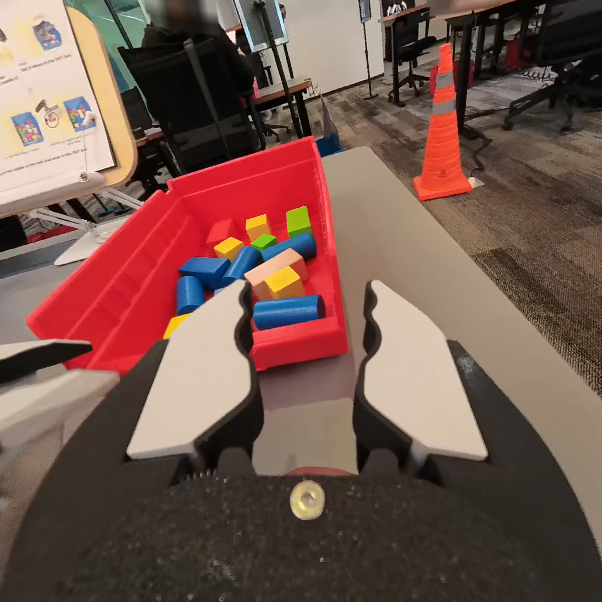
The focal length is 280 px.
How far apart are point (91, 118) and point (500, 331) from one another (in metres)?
0.589

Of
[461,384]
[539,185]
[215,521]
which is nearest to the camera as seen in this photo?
[215,521]

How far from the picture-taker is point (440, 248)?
0.297 meters

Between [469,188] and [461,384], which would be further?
[469,188]

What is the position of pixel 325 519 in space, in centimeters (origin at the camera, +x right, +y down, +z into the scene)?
(0.4, 3.6, 4.6)

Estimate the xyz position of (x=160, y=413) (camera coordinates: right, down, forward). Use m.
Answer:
(-0.033, 0.027, 0.069)

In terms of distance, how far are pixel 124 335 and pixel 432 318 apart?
0.269m

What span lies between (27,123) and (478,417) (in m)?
0.662

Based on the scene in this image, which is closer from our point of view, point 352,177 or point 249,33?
point 352,177

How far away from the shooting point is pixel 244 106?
5.641 feet

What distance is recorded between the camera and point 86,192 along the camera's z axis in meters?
0.466

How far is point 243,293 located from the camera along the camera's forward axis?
11.4cm

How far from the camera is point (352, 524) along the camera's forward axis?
0.149 feet

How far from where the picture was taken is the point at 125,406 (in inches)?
2.79

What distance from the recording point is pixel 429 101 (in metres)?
3.415

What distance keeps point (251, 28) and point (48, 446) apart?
188.0cm

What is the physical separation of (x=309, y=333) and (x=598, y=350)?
110.3cm

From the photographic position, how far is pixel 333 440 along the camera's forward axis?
7.23 inches

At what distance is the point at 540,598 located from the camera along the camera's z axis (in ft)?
0.123

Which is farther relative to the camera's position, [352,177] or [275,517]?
[352,177]

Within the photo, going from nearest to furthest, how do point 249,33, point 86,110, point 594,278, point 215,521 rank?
1. point 215,521
2. point 86,110
3. point 594,278
4. point 249,33

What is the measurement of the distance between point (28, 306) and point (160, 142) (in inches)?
95.13

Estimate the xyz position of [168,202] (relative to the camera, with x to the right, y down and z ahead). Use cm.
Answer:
(-17.6, -13.1, 38.8)
